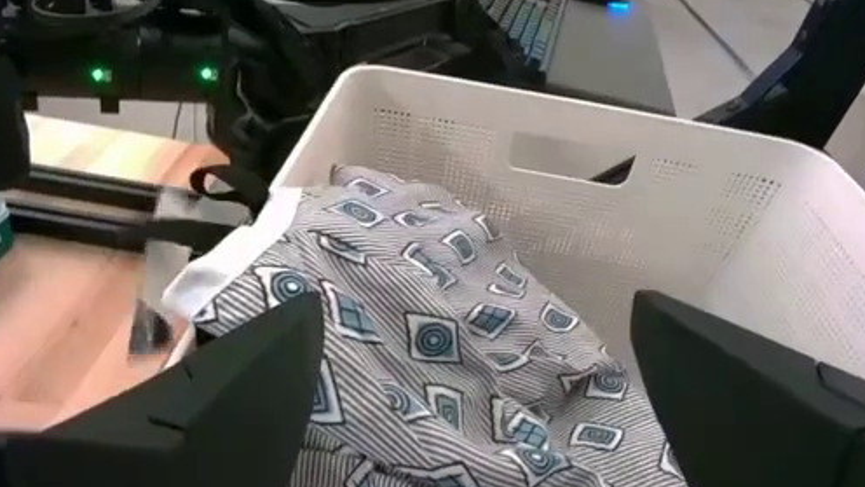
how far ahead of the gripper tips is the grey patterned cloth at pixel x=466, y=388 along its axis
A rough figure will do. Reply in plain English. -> About 2 in, forward only.
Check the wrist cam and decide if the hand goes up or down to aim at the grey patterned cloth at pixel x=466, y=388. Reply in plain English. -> Down.
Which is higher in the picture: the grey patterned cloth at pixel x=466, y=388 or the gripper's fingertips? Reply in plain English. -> The gripper's fingertips are higher in the picture.
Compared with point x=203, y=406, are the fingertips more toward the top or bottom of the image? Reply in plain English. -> The fingertips are closer to the top edge than point x=203, y=406.
